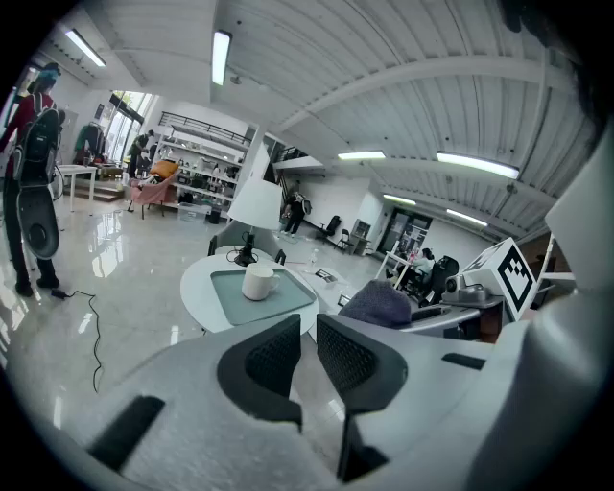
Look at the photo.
Guess how far the spot at pixel (354, 177) is from the lens.
4.85m
Distance of the mug at (256, 281) from the lens?
0.39m
Is the spot at pixel (342, 242) more in the foreground than the cloth at (377, 303)?
no
What is the direct line distance between the mug at (256, 281) and the cloth at (377, 303)?
0.35m
Do you think the spot at pixel (192, 156) or the spot at pixel (253, 187) is closer to the camera?
the spot at pixel (253, 187)
